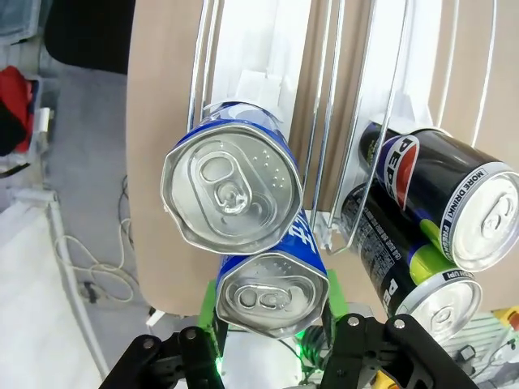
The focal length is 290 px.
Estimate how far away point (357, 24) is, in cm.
19.3
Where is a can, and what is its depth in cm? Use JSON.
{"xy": [231, 190], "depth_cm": 10.2}
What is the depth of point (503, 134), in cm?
23.4
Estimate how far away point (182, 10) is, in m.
0.187
